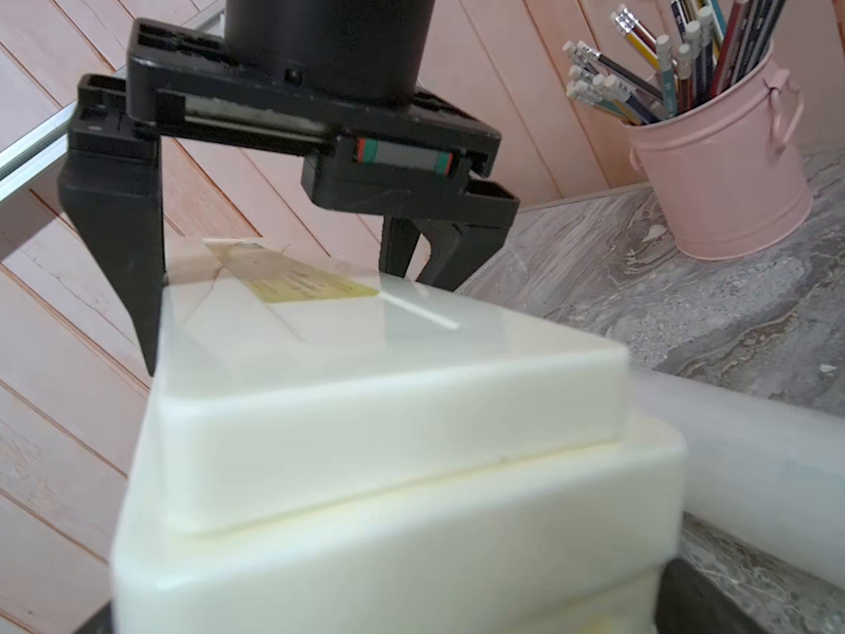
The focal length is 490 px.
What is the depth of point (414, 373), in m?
0.061
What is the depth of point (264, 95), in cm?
10.5
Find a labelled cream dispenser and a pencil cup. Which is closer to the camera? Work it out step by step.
Labelled cream dispenser: pixel (413, 439), depth ≈ 6.2 cm
Pencil cup: pixel (718, 160), depth ≈ 31.7 cm
Depths: 6.2 < 31.7
Answer: labelled cream dispenser
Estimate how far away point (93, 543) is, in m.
0.489
